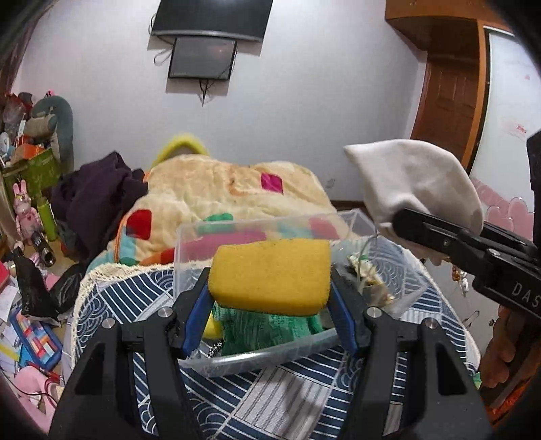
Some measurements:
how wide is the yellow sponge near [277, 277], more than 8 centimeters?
No.

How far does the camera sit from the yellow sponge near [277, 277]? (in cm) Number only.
10.0

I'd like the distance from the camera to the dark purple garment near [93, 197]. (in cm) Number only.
40.5

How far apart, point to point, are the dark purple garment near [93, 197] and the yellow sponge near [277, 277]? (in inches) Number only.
22.8

